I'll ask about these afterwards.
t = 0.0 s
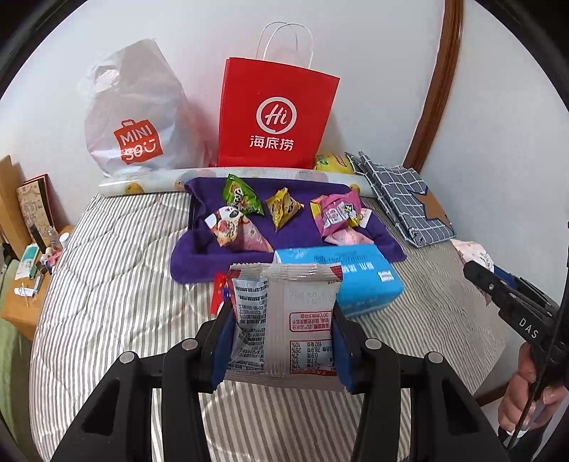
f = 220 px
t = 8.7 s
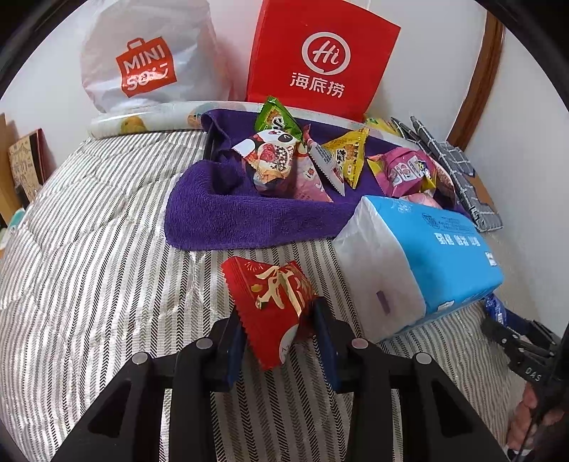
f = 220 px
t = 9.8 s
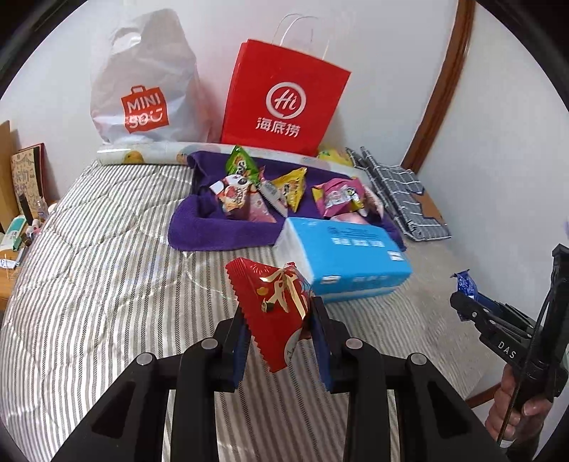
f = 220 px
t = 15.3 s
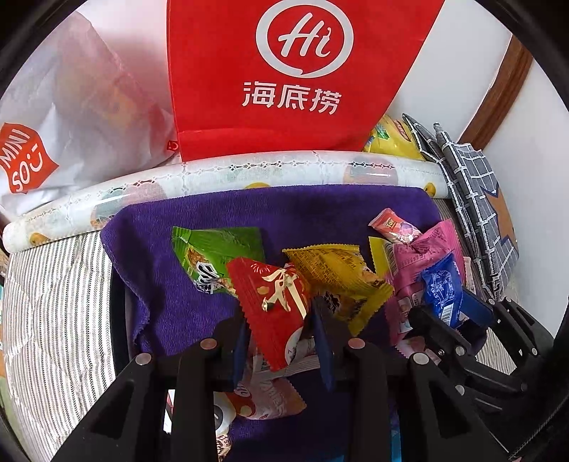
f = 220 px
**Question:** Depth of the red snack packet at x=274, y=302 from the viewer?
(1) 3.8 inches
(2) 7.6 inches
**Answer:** (1) 3.8 inches

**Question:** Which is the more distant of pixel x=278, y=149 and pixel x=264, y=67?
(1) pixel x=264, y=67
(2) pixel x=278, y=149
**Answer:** (2) pixel x=278, y=149

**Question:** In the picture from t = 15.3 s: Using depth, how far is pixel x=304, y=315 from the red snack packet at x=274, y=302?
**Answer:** 0.6 inches

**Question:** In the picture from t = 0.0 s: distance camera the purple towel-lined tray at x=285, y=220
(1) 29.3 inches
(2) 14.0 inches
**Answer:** (2) 14.0 inches

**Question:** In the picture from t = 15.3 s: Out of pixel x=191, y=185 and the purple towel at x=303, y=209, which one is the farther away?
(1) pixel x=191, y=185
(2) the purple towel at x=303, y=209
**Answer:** (2) the purple towel at x=303, y=209

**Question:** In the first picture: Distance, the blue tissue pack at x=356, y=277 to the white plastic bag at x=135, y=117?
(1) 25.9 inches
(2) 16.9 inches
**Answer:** (2) 16.9 inches

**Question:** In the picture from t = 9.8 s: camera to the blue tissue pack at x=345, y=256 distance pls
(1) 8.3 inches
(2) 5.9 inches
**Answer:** (1) 8.3 inches

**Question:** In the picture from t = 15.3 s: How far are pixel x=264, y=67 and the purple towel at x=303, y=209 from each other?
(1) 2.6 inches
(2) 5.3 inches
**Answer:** (2) 5.3 inches

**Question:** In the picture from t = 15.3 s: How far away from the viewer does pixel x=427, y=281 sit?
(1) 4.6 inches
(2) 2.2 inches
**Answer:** (1) 4.6 inches

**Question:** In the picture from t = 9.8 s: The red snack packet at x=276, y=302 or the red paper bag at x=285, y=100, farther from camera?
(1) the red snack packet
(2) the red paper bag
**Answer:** (2) the red paper bag

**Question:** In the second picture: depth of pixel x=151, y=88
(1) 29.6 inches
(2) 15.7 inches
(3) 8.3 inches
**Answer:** (3) 8.3 inches

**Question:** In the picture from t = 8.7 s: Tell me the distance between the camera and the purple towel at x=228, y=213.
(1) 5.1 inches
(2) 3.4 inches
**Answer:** (1) 5.1 inches

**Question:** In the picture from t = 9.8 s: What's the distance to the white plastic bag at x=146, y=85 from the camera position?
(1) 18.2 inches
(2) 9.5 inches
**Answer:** (2) 9.5 inches

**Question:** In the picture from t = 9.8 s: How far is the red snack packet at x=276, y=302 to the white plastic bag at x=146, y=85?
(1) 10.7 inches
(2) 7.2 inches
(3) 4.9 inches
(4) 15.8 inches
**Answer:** (4) 15.8 inches

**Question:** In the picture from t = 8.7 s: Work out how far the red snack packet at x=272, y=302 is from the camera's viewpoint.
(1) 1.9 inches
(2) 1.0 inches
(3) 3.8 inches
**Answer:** (3) 3.8 inches

